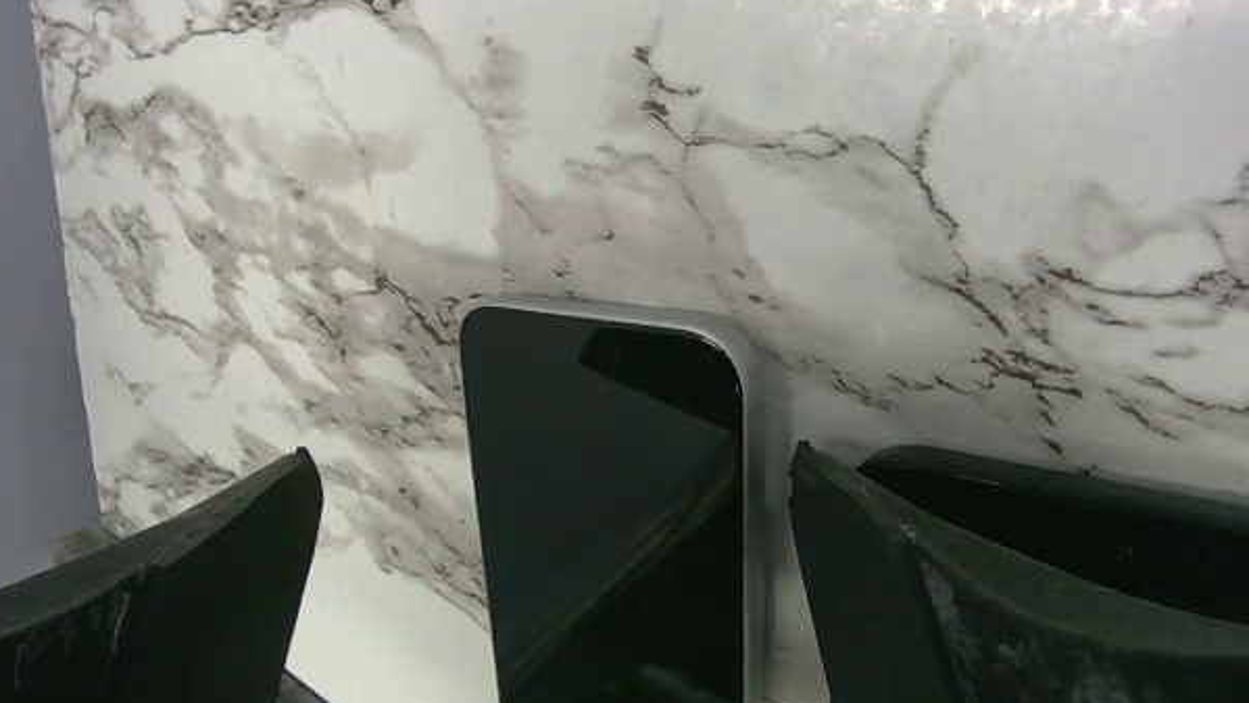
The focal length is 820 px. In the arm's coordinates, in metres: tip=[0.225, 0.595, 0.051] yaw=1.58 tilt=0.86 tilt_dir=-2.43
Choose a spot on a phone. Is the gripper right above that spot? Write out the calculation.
Phone: pixel (611, 426)
Where the gripper would land: (621, 443)
Offset right in the picture ≈ -0.002 m
Offset up in the picture ≈ 0.003 m
Picture right, in the arm's axes = (cos(yaw), sin(yaw)) = (cos(1.58), sin(1.58)) = (-0.009, 1.000)
Picture up, in the arm's axes = (-sin(yaw), cos(yaw)) = (-1.000, -0.009)
Move = offset right · picture right + offset up · picture up = -0.002 · (-0.009, 1.000) + 0.003 · (-1.000, -0.009) = (-0.003, -0.002) m
Goal = tip + move = (0.225, 0.595) + (-0.003, -0.002) = (0.222, 0.593) m
Length of the move = √((-0.003)² + (-0.002)²) = 0.004 m
Lined up (within 0.02 m)? 0.004 < 0.02, so yes
